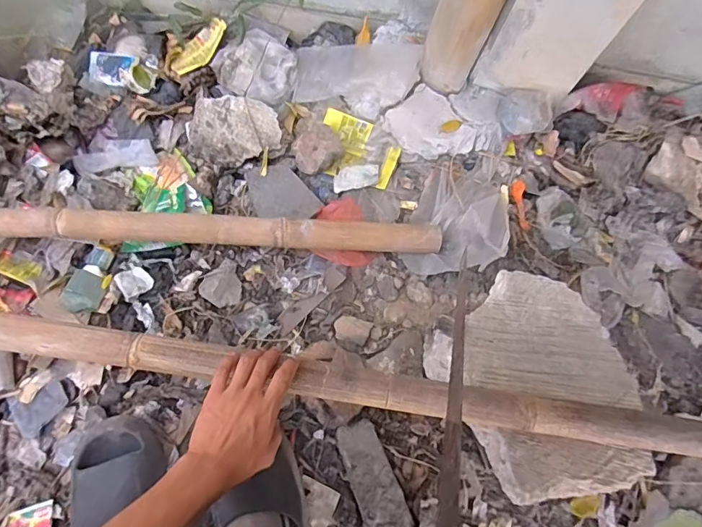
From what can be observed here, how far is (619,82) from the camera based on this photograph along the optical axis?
89.1cm

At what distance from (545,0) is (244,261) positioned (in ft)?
1.944

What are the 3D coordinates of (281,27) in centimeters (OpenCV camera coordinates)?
(-13.1, -44.1, 88.2)

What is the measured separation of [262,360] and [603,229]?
2.027ft

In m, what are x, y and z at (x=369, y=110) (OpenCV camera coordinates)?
(0.030, -0.271, 0.846)

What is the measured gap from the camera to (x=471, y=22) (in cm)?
71.9

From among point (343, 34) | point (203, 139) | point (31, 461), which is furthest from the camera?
point (343, 34)

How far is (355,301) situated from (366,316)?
0.030 m

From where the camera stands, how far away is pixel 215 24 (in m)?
0.873

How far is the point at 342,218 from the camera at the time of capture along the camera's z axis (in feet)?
2.585

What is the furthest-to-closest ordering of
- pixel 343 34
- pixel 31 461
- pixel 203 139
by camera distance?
pixel 343 34 > pixel 203 139 > pixel 31 461

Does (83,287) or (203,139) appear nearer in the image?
(83,287)

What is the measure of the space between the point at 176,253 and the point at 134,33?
1.437ft

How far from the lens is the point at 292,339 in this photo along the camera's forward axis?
724mm

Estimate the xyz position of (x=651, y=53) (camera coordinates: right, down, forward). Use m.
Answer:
(0.503, -0.353, 0.842)

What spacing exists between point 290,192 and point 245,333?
0.250 meters

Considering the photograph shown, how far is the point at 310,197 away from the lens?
0.797 meters

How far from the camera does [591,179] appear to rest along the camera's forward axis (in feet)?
2.855

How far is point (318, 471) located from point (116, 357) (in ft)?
1.026

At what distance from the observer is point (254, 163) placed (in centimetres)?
83.7

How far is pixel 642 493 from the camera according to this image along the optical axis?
686 mm

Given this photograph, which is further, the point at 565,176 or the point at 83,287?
the point at 565,176
